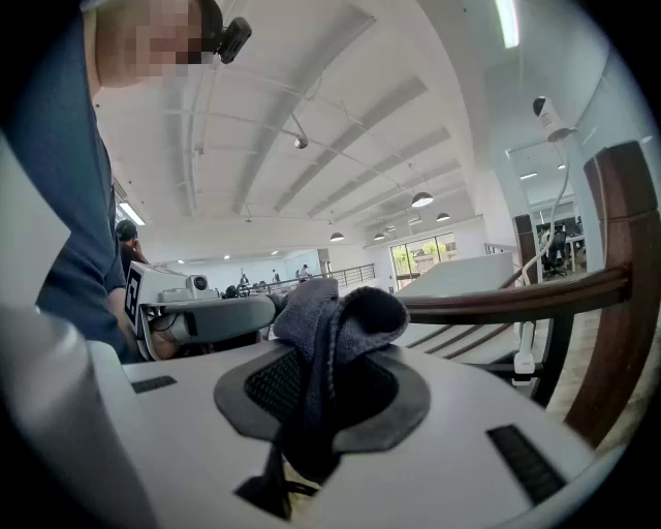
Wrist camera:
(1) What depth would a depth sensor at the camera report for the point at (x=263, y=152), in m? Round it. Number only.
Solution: 2.7
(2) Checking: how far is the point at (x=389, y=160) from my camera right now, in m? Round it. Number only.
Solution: 3.5
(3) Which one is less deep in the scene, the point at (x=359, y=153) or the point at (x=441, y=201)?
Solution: point at (x=359, y=153)
